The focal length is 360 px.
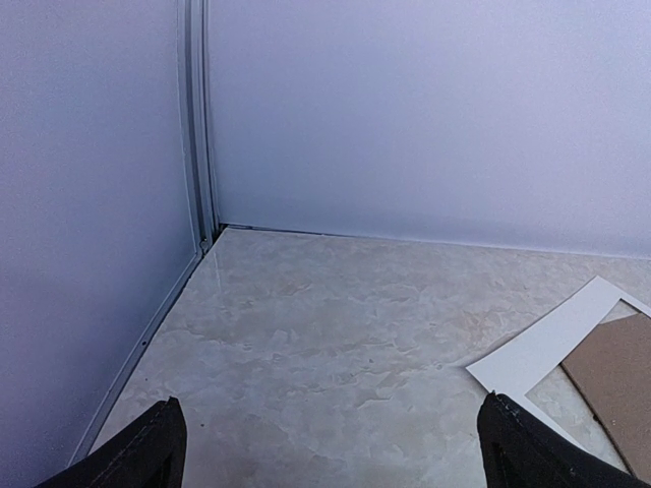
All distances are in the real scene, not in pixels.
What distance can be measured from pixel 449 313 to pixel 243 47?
0.388 meters

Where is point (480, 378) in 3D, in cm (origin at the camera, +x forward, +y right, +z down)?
(26.8, 12.9, 11.2)

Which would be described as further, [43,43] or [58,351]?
[58,351]

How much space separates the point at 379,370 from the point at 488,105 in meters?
0.344

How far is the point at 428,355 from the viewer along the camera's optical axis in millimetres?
295

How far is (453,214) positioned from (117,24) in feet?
1.513

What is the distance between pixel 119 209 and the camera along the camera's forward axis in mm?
305

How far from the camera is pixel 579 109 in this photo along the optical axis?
38.2 cm

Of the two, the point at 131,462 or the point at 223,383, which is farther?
the point at 223,383

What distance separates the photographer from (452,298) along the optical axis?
1.200 ft

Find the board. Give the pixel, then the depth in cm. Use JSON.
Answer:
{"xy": [610, 377], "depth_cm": 25.1}

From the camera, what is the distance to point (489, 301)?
0.360 meters

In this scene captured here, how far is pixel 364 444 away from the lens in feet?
0.720

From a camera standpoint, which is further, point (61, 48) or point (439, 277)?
point (439, 277)

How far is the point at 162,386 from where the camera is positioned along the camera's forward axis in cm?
25.1

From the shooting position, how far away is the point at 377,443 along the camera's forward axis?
0.220m

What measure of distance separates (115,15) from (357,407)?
1.286 feet

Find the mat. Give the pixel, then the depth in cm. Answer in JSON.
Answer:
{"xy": [539, 350], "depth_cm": 29.2}

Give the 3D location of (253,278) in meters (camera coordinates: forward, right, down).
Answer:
(0.386, -0.079, 0.036)
